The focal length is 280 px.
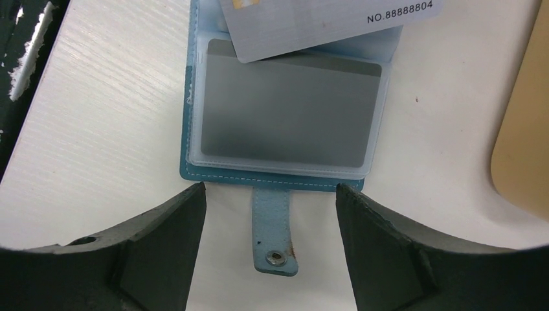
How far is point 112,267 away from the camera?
63mm

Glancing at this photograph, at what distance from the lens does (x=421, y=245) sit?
0.224 feet

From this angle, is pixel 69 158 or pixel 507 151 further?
pixel 507 151

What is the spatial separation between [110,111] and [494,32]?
0.21m

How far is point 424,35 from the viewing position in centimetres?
14.9

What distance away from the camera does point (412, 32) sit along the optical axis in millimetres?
148

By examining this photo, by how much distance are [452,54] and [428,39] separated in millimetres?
18

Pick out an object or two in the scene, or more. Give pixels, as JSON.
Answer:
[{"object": "clear pocket", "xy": [288, 124]}]

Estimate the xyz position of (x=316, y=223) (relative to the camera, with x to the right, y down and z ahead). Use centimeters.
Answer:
(2.7, 4.1, 17.3)

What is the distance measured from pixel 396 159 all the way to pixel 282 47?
3.80 inches

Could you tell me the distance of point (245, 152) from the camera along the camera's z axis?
140 mm

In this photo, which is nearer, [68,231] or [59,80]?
[59,80]

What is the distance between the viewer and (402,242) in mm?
73

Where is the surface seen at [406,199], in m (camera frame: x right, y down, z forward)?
(0.085, 0.028, 0.178)

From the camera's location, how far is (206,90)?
5.09 inches

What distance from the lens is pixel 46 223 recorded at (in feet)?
0.48

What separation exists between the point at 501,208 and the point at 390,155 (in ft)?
0.33

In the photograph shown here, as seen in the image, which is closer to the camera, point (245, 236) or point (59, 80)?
point (59, 80)
